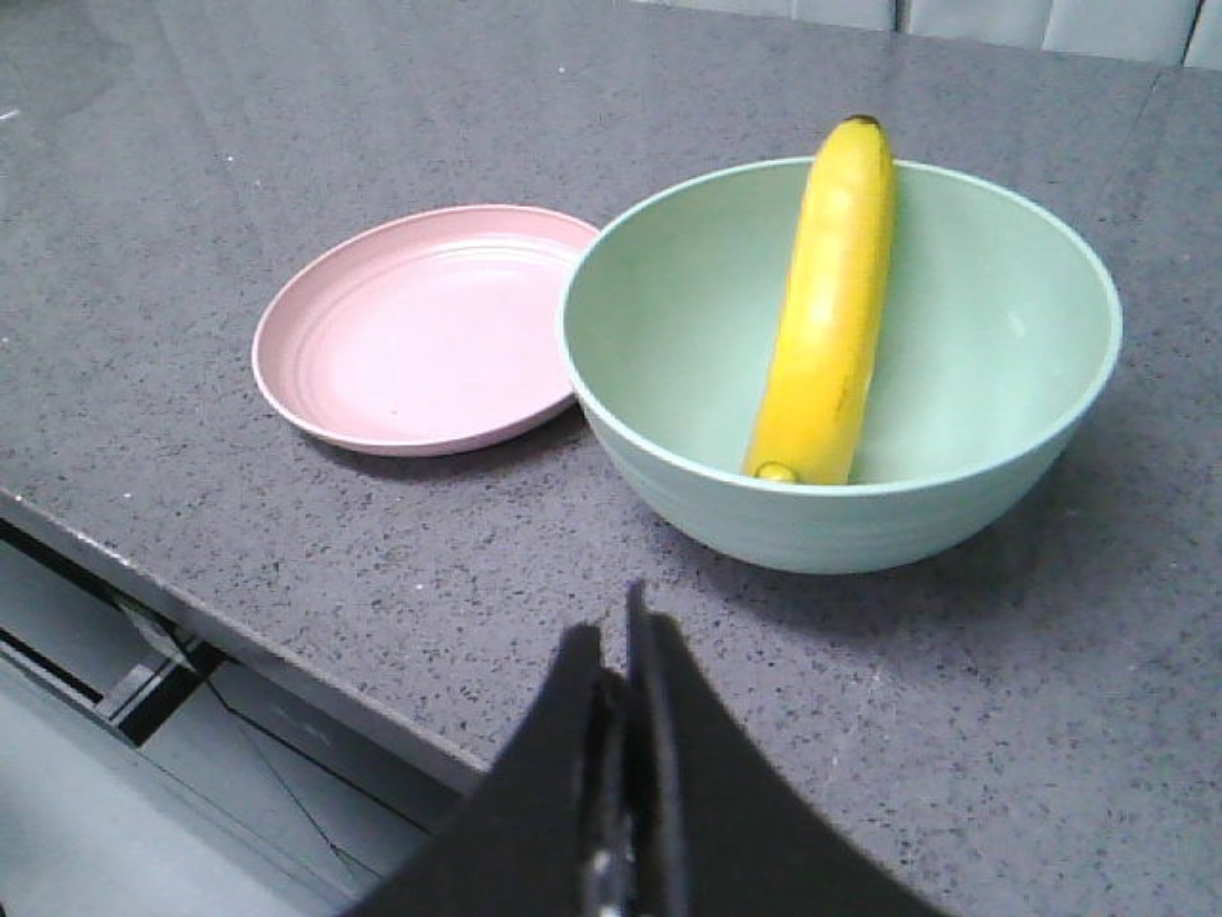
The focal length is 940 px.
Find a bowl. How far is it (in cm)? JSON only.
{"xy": [999, 342], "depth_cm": 38.6}
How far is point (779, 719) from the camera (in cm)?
33.0
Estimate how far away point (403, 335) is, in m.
0.51
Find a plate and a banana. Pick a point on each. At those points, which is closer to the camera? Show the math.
Plate: pixel (409, 344), depth: about 50.1 cm
Banana: pixel (812, 409), depth: about 34.9 cm
Depths: 34.9 < 50.1
Closer to the camera: banana
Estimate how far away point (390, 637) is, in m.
0.37
